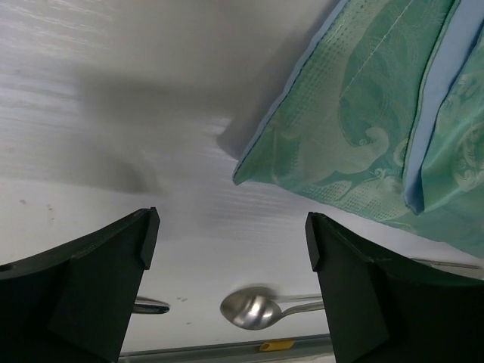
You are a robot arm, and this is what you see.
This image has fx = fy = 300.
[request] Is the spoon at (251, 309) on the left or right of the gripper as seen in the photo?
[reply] Pretty sure it's right.
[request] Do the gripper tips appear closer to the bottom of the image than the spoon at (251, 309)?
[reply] No.
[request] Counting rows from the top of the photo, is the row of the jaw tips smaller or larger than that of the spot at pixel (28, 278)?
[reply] The row number is smaller for the jaw tips.
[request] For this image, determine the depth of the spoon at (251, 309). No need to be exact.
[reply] Roughly 0.25 metres.
